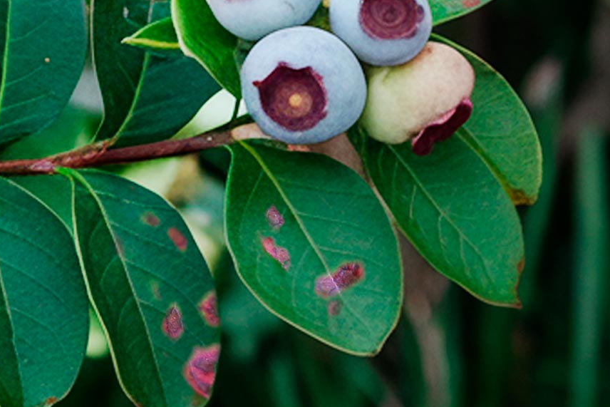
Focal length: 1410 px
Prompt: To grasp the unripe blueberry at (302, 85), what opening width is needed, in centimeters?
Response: 1.3

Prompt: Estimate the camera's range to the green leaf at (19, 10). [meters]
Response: 0.176

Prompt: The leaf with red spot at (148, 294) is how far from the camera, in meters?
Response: 0.170

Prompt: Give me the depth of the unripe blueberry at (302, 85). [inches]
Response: 5.8

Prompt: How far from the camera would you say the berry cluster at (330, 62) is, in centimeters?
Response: 14.9

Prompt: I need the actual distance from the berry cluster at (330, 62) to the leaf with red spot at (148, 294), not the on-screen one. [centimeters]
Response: 4.0

